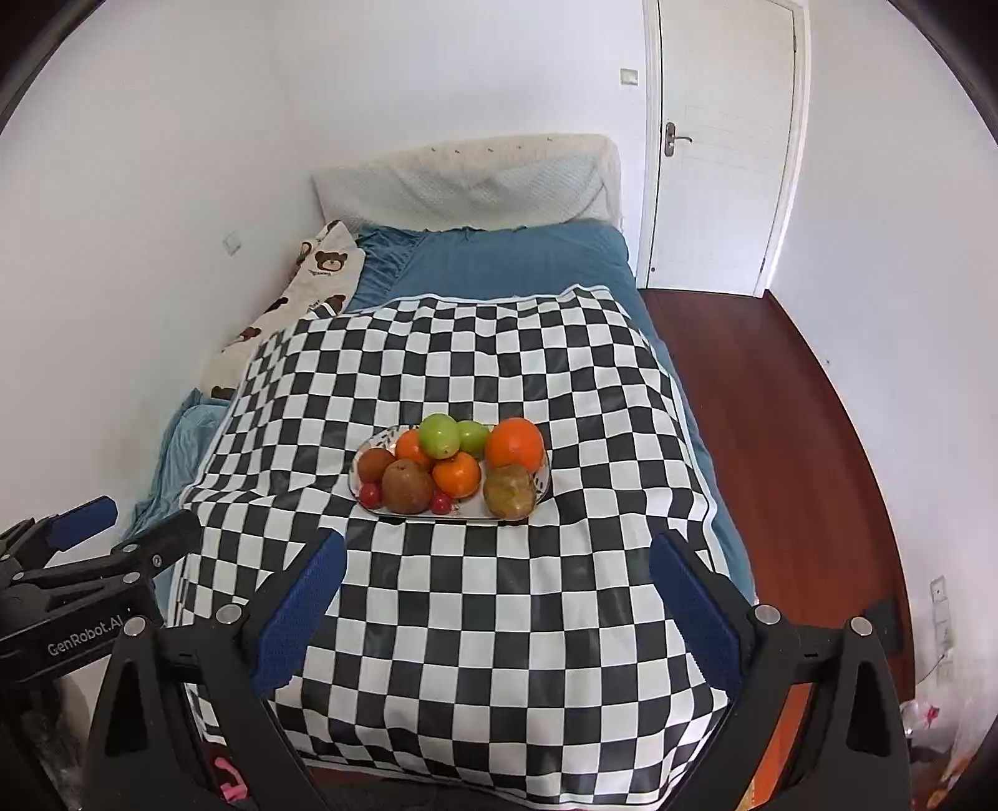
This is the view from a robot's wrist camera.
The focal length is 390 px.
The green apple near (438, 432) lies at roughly 47.3 cm from the camera.
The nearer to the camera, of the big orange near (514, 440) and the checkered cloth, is the checkered cloth.
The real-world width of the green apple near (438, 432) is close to 5.3 cm.
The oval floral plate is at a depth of 49.2 cm.
